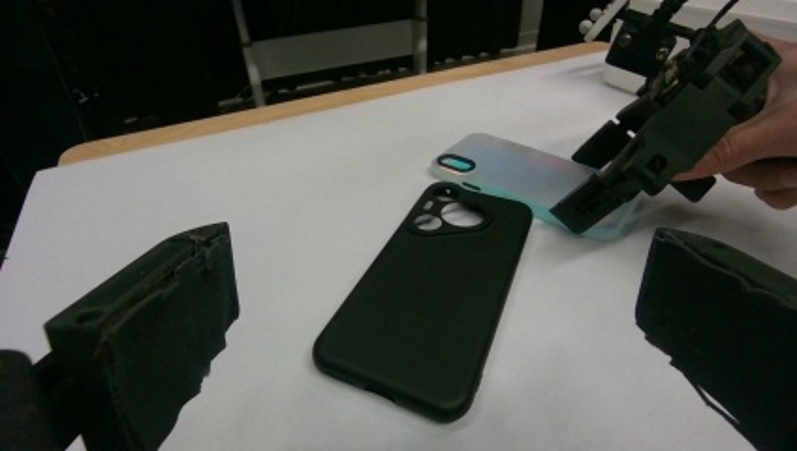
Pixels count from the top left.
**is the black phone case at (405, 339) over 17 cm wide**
No

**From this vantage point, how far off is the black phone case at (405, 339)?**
19.4 cm

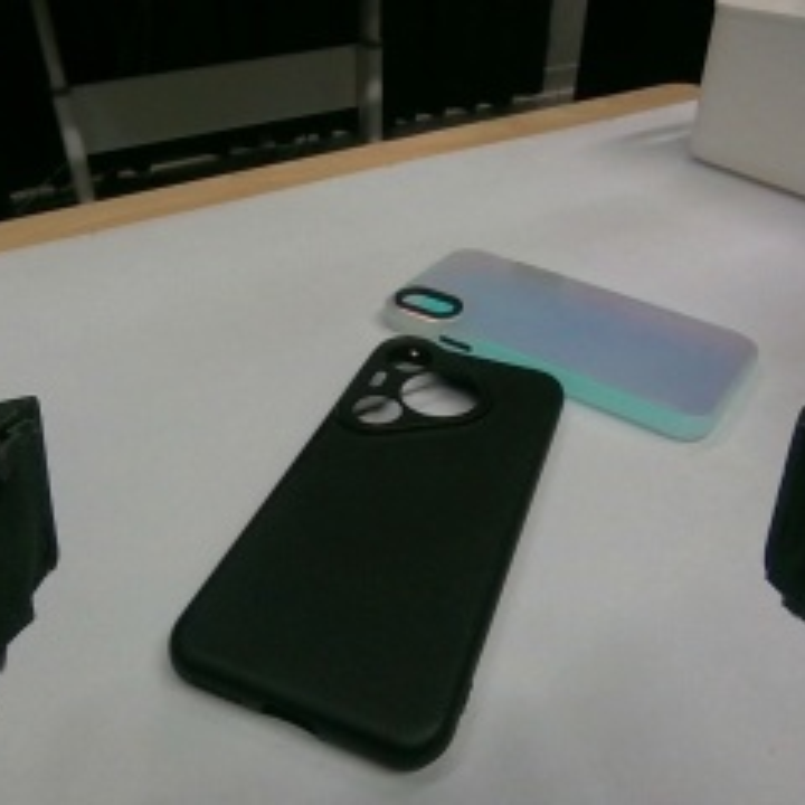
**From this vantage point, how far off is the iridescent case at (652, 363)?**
29.0 cm

